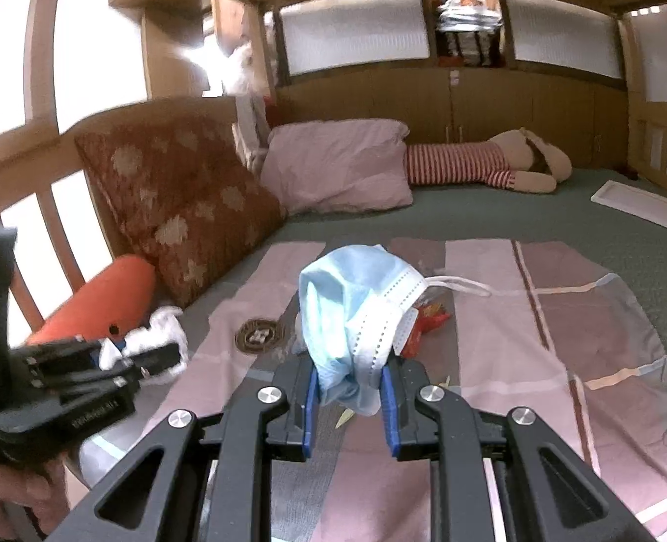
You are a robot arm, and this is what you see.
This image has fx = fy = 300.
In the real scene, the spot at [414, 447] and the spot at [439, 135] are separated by 1393 millimeters, point to point.
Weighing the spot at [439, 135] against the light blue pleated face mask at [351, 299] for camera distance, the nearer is the light blue pleated face mask at [351, 299].
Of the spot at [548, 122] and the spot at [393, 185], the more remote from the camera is the spot at [548, 122].
